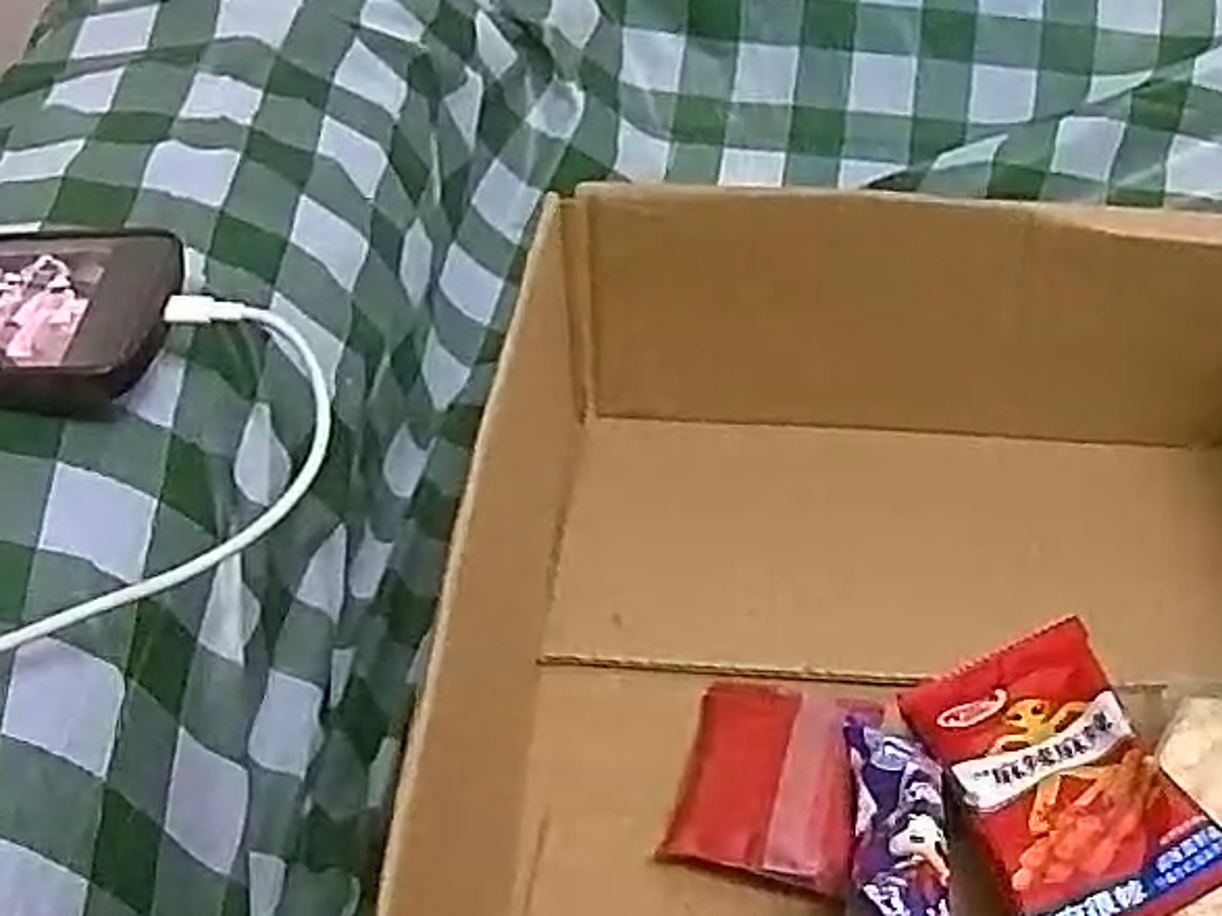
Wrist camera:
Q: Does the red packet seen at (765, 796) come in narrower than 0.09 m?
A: yes
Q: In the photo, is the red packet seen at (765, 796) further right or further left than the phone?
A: right
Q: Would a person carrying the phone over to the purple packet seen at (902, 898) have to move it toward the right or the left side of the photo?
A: right
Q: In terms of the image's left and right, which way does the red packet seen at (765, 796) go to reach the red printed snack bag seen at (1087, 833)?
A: right
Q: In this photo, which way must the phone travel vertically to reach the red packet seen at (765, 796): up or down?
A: down
